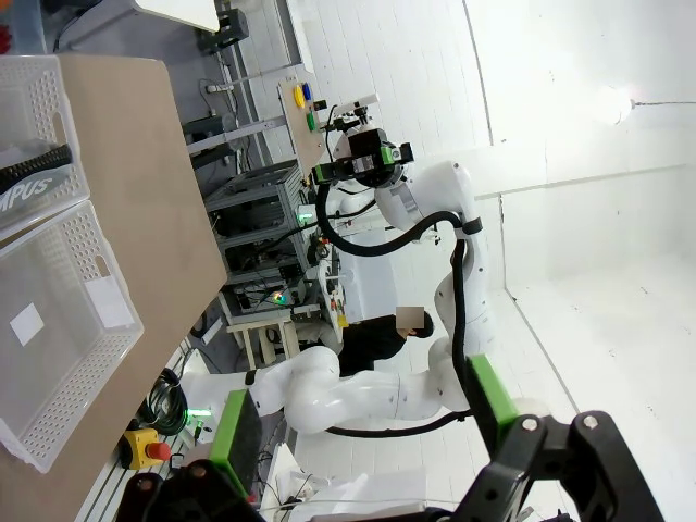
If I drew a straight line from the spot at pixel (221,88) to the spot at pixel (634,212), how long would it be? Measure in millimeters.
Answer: 3847 millimeters.
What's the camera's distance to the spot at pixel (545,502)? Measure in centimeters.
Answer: 136.6 centimeters.
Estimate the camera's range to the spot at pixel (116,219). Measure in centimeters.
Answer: 61.4 centimeters.
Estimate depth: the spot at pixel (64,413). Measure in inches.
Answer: 14.4 inches.
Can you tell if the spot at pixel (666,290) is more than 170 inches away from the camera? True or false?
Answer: False.
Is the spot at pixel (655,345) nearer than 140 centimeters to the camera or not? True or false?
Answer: False.
